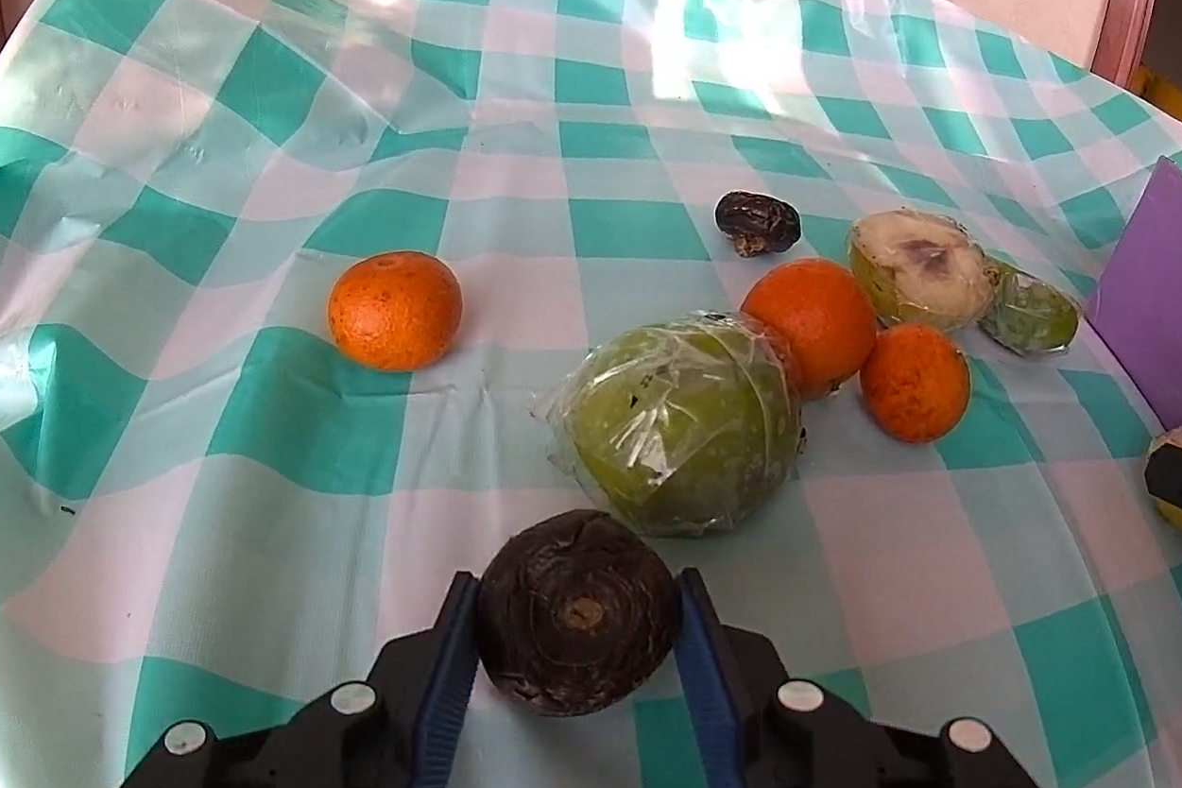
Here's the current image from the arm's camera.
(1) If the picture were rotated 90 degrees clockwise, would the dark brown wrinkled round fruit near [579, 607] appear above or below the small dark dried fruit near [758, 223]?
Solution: Above.
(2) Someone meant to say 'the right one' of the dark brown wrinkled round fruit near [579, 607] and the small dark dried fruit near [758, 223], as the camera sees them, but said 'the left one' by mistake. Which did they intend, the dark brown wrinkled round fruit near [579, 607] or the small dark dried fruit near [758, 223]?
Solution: The small dark dried fruit.
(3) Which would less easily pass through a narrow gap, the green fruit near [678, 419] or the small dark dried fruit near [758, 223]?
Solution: The green fruit.
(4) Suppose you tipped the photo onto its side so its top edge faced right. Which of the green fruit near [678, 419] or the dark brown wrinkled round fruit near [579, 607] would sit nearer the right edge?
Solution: The green fruit.
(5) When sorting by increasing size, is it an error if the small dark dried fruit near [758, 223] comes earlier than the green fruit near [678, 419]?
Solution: No.
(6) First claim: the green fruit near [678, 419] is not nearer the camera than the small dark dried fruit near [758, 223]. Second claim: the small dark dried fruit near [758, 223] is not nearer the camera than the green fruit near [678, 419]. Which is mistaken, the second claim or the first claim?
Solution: The first claim.
